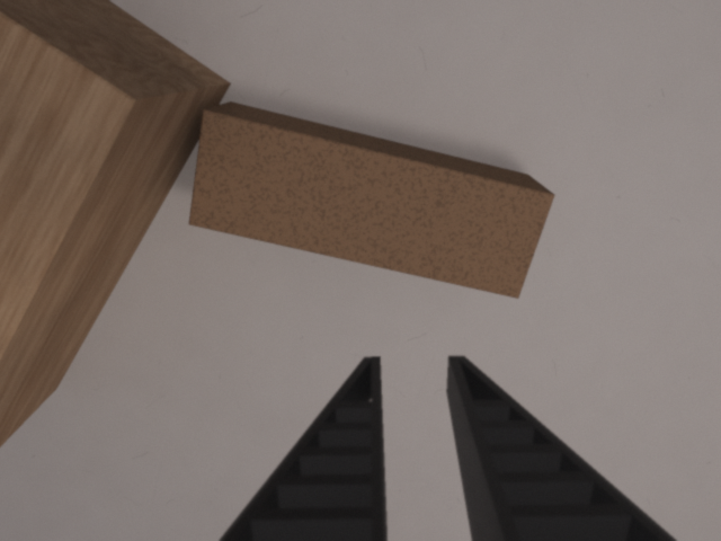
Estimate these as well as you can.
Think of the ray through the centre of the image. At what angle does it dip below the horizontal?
70°

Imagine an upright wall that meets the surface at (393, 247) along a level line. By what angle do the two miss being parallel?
90°

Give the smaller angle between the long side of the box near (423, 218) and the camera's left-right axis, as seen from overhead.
13°

